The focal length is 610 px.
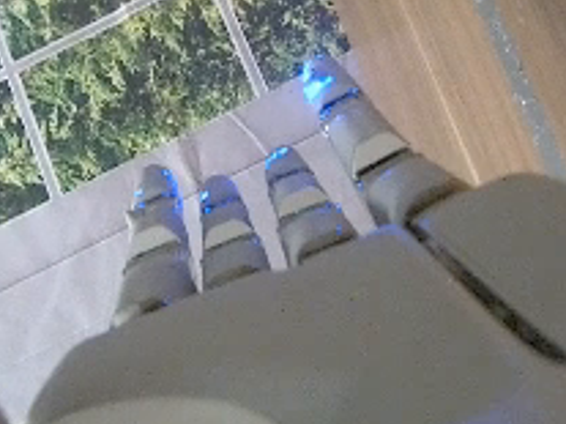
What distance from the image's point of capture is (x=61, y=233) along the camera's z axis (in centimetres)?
50.4

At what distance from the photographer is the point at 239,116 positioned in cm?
51.3

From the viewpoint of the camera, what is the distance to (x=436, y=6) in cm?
31.1

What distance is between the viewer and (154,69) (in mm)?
509

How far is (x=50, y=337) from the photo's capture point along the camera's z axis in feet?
1.647

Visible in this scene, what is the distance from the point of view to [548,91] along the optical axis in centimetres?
24.6

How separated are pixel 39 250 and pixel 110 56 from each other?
0.163m

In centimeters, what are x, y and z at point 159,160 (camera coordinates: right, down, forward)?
(-10.6, -4.2, 50.9)

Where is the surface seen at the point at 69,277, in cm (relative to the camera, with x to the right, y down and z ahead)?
(-18.0, 4.9, 50.3)

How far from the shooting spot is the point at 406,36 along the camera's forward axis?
37.4 centimetres

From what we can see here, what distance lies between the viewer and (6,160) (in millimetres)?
502

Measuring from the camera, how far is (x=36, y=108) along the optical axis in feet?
1.654

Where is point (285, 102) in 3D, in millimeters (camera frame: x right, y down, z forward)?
(0, -87, 515)
